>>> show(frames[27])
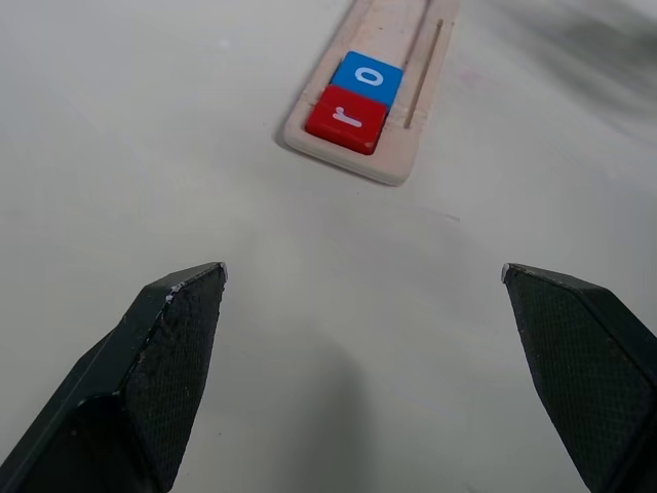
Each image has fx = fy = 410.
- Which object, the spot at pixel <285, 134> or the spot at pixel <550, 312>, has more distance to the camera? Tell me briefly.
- I think the spot at pixel <285, 134>.
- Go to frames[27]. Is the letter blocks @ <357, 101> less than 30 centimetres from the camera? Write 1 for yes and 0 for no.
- 1
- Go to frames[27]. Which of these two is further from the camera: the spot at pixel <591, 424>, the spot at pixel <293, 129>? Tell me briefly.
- It's the spot at pixel <293, 129>.
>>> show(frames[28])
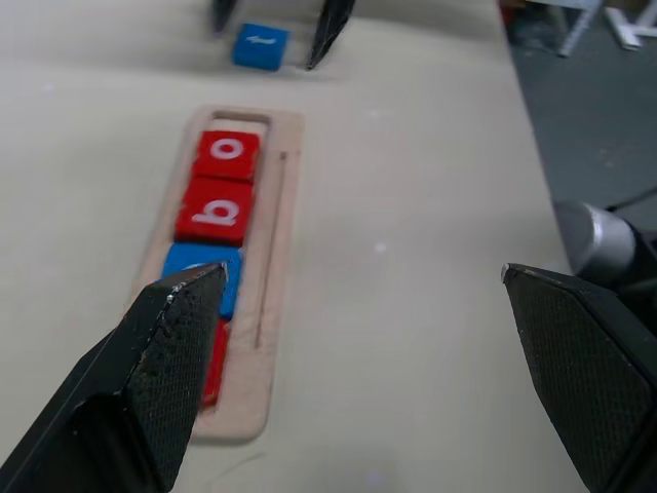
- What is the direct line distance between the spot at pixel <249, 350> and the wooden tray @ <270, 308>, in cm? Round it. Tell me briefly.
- I get 2 centimetres.
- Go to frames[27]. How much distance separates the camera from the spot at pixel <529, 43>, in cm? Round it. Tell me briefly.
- 25 centimetres.
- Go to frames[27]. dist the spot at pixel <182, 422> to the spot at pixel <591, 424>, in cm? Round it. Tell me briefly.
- They're about 7 centimetres apart.
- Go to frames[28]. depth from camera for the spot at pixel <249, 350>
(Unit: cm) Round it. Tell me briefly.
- That's 16 centimetres.
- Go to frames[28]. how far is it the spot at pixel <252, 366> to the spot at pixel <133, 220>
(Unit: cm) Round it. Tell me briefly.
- Around 9 centimetres.
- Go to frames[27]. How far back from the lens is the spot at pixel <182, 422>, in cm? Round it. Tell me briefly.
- Looks like 7 centimetres.
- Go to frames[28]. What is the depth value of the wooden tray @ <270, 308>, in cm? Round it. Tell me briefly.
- Depth: 17 centimetres.
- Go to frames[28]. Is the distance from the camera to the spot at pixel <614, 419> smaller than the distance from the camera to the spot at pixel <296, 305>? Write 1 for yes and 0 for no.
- 1
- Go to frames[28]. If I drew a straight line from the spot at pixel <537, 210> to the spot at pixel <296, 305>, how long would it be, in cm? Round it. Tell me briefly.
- The distance is about 14 centimetres.
